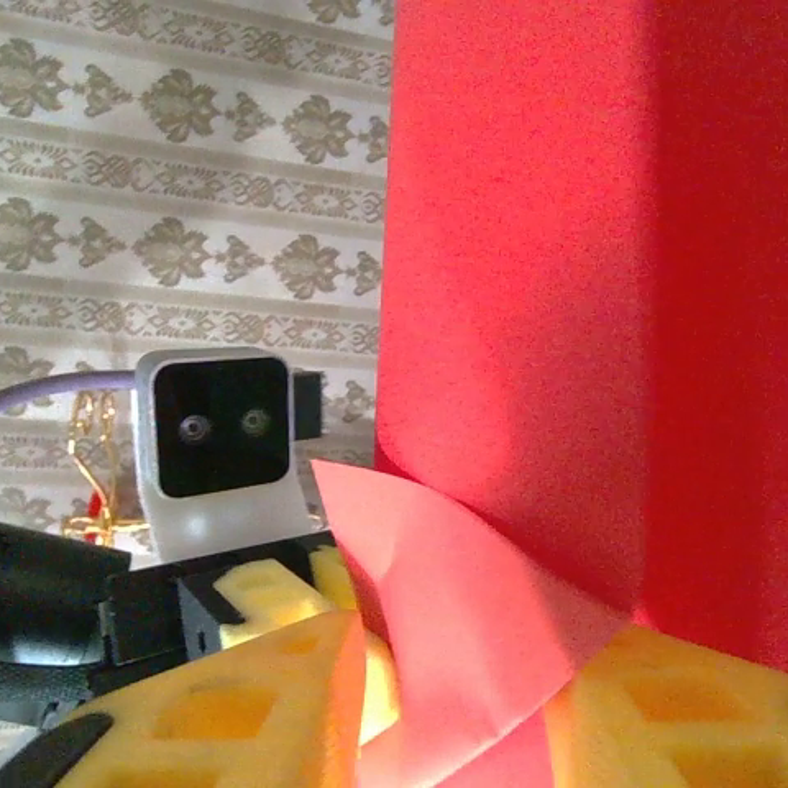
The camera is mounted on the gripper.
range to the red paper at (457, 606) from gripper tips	5 mm.
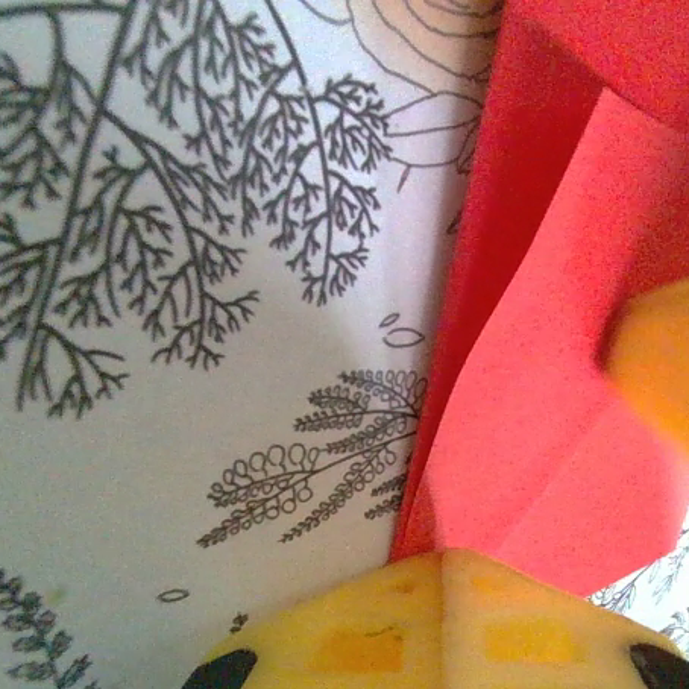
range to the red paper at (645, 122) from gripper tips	77 mm.
